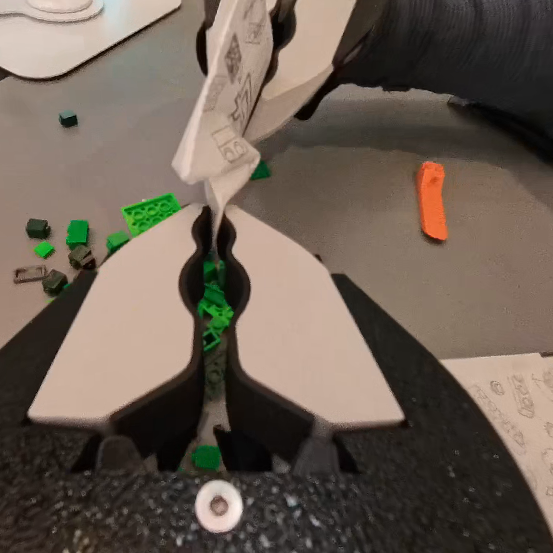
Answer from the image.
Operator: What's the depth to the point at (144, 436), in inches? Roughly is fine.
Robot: 3 inches
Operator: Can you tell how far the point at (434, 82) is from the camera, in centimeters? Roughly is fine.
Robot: 31 centimeters
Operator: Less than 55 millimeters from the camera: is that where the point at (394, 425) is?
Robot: No
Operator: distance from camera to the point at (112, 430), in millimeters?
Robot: 62 millimeters
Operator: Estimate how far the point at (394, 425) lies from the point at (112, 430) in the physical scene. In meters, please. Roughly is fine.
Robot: 0.05 meters
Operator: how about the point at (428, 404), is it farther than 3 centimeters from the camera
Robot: Yes
